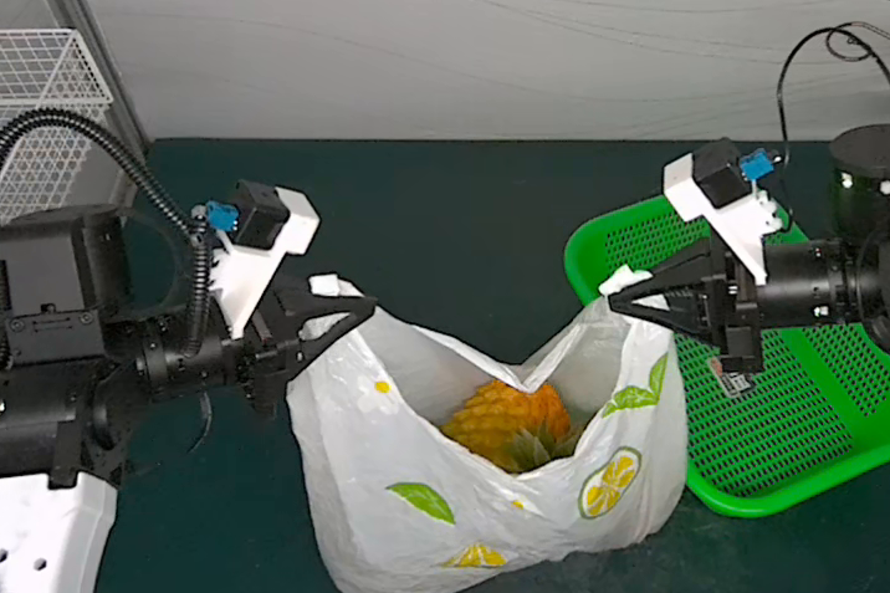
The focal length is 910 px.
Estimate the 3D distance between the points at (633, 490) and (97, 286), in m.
0.42
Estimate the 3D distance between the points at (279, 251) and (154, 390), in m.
0.11
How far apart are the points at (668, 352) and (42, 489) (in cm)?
39.8
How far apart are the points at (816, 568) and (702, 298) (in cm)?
44.1
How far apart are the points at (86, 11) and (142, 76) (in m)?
0.11
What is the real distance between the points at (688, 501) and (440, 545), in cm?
24.6
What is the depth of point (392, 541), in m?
0.72
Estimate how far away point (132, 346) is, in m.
0.54
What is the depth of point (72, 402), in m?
0.45
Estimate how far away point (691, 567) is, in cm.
88.0
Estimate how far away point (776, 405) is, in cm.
98.5
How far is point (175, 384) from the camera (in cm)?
55.3
